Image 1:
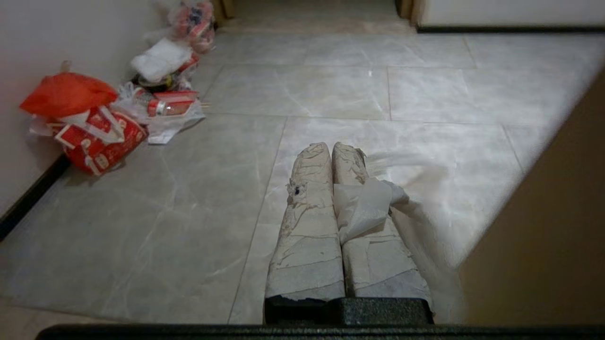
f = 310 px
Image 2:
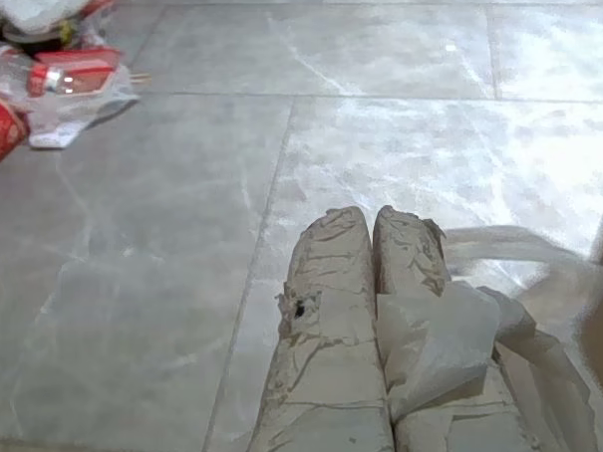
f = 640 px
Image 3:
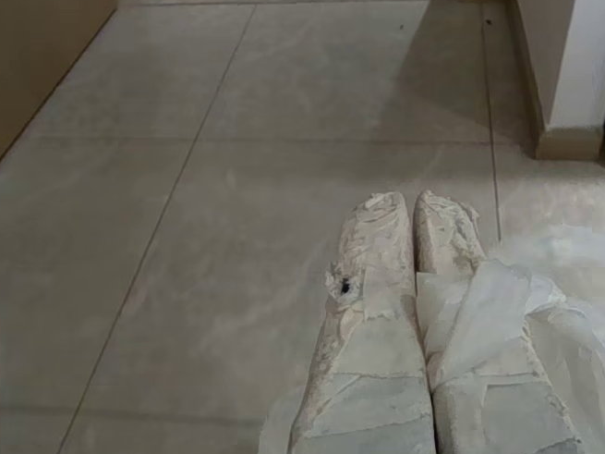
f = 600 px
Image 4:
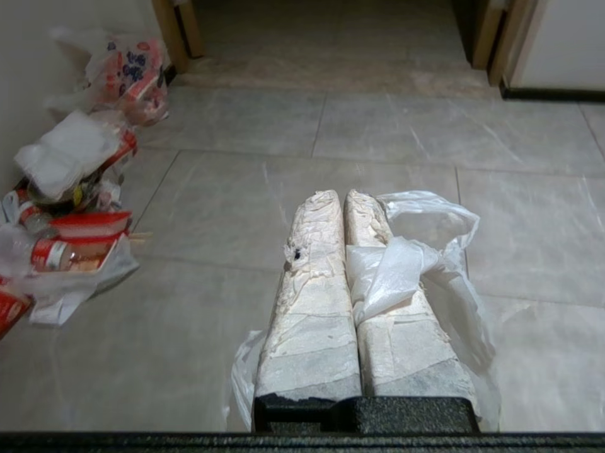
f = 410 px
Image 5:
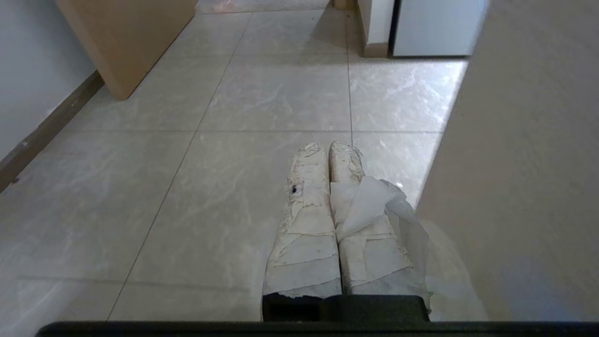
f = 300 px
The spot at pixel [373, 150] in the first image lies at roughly 1.08 m from the camera.
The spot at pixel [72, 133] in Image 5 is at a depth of 1.24 m.
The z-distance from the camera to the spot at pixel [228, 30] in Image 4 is 1.84 m.
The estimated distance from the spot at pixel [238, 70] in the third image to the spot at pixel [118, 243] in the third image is 0.57 m.
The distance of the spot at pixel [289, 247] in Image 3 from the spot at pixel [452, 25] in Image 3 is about 0.82 m.
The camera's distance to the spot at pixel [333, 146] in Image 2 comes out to 1.24 m.
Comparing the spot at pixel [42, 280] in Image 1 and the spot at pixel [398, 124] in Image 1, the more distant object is the spot at pixel [398, 124] in Image 1.
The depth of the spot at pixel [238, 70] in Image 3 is 1.46 m.
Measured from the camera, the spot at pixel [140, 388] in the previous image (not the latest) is 0.77 m away.
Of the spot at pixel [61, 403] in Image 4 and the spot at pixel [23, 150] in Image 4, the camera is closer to the spot at pixel [61, 403] in Image 4.
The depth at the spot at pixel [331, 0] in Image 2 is 1.68 m.
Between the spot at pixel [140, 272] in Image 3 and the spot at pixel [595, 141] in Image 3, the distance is 0.85 m.
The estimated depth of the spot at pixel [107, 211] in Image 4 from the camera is 1.05 m.
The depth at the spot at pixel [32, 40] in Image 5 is 1.15 m.
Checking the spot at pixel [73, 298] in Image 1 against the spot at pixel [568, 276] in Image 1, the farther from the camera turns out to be the spot at pixel [73, 298] in Image 1.
